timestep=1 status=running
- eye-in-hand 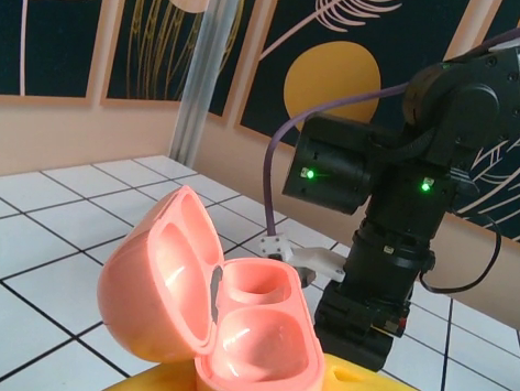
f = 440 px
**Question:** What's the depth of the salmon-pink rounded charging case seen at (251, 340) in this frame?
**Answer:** It's about 79 millimeters away.

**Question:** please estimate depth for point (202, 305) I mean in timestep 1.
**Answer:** About 79 millimeters from the camera.

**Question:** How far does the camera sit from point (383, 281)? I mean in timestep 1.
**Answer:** Somewhere near 337 millimeters.

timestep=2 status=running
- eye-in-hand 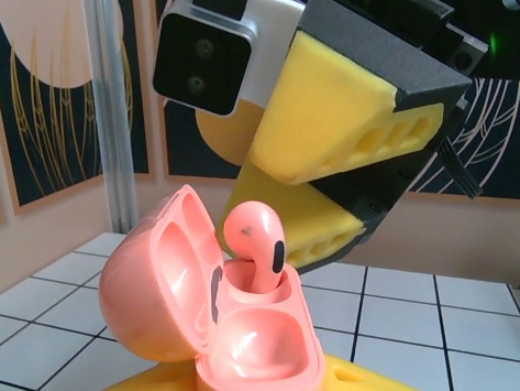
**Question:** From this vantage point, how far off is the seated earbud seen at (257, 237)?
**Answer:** Roughly 96 millimeters.

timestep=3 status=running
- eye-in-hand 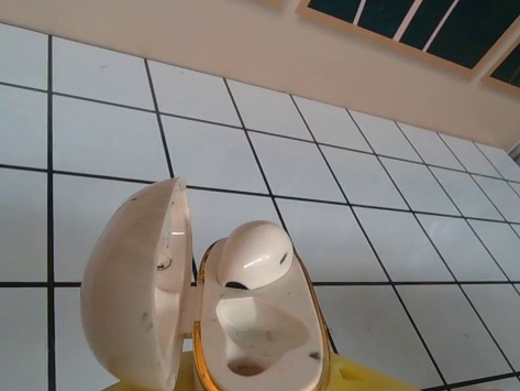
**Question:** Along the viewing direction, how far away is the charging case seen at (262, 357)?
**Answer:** 71 millimeters, roughly.

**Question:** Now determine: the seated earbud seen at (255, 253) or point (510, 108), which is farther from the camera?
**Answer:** The more distant is point (510, 108).

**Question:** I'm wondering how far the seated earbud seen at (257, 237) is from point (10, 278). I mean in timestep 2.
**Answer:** Roughly 656 millimeters.

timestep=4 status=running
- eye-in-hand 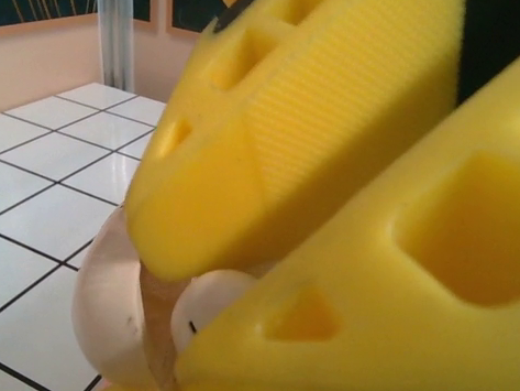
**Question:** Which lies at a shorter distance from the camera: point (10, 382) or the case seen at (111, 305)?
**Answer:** The case seen at (111, 305), I think.

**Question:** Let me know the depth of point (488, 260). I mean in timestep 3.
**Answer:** Roughly 528 millimeters.

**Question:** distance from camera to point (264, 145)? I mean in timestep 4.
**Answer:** Its depth is about 55 millimeters.

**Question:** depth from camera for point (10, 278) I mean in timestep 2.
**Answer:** Maybe 624 millimeters.

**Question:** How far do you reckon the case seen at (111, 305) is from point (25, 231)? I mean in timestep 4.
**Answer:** I get 387 millimeters.

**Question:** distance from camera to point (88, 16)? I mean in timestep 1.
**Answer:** Depth: 603 millimeters.

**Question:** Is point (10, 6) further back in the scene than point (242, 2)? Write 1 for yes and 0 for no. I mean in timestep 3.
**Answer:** 0

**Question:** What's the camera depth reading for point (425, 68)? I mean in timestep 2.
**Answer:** Maybe 130 millimeters.

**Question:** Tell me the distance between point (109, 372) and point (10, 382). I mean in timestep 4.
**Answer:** It comes to 262 millimeters.

